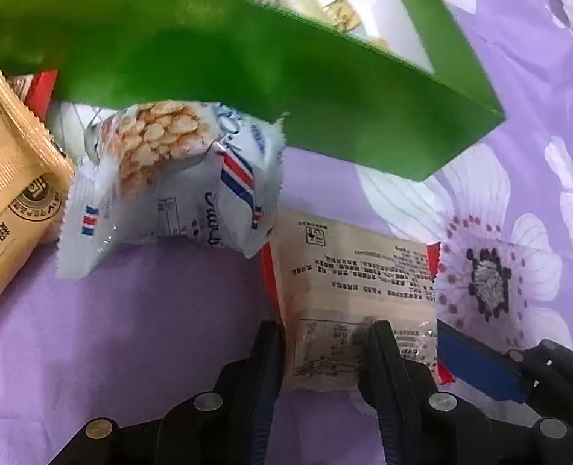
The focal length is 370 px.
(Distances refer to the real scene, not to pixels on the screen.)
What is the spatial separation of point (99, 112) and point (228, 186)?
86mm

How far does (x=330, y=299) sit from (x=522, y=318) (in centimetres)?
17.1

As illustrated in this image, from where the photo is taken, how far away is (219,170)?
10.5 cm

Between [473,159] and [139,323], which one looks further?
[473,159]

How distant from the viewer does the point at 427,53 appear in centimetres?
22.1

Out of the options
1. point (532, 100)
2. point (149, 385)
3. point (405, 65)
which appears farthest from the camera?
point (532, 100)

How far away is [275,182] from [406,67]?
73mm

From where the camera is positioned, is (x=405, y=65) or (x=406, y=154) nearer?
(x=405, y=65)

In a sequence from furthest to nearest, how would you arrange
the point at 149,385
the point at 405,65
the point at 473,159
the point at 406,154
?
the point at 473,159, the point at 406,154, the point at 405,65, the point at 149,385

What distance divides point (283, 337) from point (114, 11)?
0.407 ft

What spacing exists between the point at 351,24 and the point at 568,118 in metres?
0.605

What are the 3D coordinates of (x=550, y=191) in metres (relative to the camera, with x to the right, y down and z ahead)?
(0.277, -0.044, 0.319)

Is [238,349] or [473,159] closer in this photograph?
[238,349]

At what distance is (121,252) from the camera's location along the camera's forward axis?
0.410ft

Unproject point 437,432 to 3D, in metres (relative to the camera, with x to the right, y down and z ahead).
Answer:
(0.032, 0.044, 0.067)

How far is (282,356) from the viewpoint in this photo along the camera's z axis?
0.110 m

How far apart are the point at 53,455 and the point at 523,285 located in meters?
0.280

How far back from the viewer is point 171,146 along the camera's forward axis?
0.099 metres

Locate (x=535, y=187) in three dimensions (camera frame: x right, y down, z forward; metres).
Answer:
(0.240, -0.045, 0.301)

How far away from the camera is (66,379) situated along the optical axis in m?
0.097

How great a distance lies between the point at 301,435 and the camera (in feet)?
0.397

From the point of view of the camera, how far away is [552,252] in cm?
26.9

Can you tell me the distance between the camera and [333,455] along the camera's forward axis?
0.398ft
